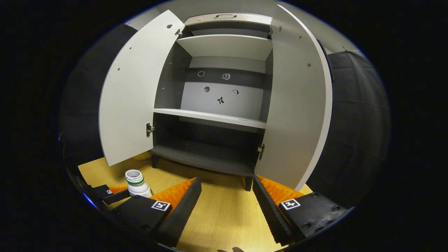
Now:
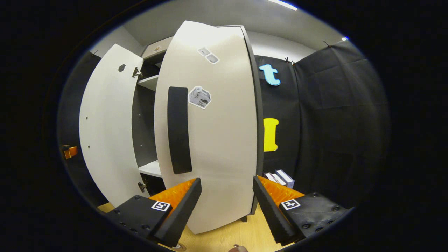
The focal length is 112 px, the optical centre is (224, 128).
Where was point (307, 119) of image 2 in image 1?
hidden
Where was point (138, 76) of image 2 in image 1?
[178, 35]
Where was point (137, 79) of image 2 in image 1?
[177, 37]
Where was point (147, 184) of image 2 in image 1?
[156, 126]
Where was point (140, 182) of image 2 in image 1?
[149, 124]
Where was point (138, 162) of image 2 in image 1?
[155, 102]
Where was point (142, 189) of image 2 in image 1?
[148, 133]
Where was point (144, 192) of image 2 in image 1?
[149, 136]
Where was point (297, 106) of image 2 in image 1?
hidden
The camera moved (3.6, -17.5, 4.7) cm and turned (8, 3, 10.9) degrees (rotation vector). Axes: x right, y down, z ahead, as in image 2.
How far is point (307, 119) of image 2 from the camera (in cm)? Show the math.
Match in image 1: hidden, so can't triangulate
Depth by eye ≈ 86.7 cm
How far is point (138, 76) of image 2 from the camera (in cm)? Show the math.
Match in image 1: (178, 35)
Lens distortion: too large to triangulate
Depth by eye ≈ 34.0 cm
